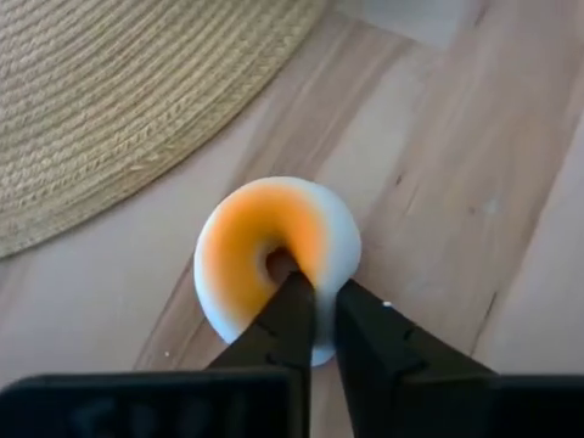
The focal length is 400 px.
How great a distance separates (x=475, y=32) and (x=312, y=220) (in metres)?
0.08

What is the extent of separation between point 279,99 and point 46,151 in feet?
0.25

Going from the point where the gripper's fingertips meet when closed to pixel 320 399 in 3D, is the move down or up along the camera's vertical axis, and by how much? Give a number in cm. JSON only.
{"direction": "down", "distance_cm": 2.9}

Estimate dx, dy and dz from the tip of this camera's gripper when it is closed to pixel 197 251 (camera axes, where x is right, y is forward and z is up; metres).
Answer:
(-0.036, 0.001, 0.012)

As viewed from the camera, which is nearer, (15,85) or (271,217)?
(271,217)

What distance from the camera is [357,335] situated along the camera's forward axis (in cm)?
7.7

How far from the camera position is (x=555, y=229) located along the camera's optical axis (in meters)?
0.11

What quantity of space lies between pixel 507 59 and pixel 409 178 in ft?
0.15

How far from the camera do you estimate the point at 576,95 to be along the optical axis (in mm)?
113

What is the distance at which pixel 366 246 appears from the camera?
0.11m

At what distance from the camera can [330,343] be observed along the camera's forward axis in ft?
0.33

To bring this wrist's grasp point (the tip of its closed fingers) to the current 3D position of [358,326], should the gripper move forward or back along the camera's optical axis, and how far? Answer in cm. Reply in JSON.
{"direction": "back", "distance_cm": 3.2}

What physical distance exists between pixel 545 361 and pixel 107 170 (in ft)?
0.45

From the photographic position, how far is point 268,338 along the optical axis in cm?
6.9

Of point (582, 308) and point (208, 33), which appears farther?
point (208, 33)

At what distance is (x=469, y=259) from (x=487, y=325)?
0.02m

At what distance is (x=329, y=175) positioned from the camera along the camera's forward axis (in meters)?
0.12

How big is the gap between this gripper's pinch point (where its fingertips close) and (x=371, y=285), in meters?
0.01

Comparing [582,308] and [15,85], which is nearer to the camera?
[582,308]

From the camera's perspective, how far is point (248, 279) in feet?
0.35

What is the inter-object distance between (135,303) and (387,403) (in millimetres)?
81

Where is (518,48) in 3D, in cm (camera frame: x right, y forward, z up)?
(6.7, 11.7, 5.1)

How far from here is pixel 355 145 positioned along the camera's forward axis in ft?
0.38

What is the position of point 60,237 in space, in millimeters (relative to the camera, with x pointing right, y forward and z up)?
(-72, 121, -6)

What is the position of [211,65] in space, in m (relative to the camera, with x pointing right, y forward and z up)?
(-0.025, 0.124, 0.048)
